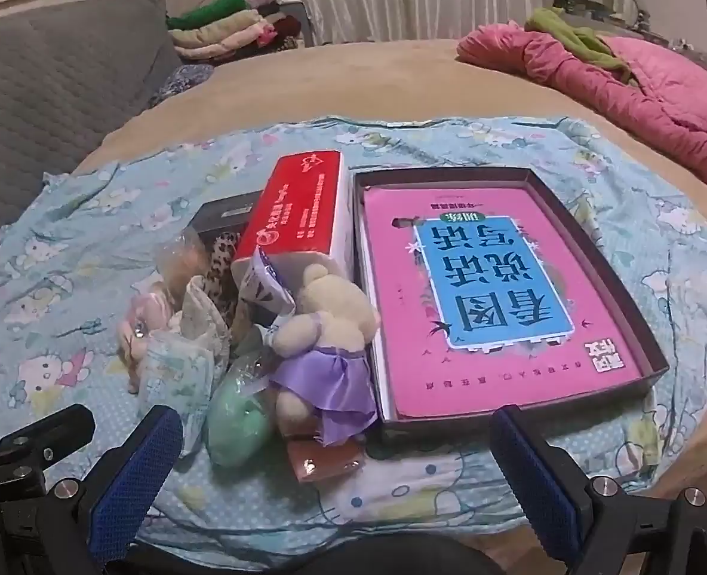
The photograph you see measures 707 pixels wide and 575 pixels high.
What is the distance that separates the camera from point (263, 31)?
1.57 meters

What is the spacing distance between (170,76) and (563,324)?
1787mm

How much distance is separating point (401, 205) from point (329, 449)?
28.5 centimetres

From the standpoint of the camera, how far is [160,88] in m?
1.26

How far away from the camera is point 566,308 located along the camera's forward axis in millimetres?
287

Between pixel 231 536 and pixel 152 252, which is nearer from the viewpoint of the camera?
pixel 231 536

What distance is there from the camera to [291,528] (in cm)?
19.6

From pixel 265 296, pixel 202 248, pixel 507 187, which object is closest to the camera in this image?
pixel 265 296

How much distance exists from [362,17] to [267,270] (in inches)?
113.53

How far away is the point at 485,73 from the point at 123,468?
1.20 metres

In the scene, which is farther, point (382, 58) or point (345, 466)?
point (382, 58)

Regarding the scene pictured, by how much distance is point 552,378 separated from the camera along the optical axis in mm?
241

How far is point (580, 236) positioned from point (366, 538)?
1.092 feet

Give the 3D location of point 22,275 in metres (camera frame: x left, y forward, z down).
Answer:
(0.511, 0.401, -0.025)

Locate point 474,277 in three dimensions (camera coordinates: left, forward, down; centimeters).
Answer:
(-10.9, 32.1, -0.9)

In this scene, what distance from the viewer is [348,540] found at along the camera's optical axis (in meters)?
0.19

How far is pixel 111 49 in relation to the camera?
0.95 m

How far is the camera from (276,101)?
2.682ft

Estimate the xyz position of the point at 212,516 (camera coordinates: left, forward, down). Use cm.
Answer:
(9.4, 19.9, 15.3)

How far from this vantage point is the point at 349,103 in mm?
743

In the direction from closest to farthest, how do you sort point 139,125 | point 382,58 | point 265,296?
point 265,296, point 139,125, point 382,58

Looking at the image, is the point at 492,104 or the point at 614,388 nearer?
the point at 614,388

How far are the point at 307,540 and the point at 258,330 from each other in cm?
13.8
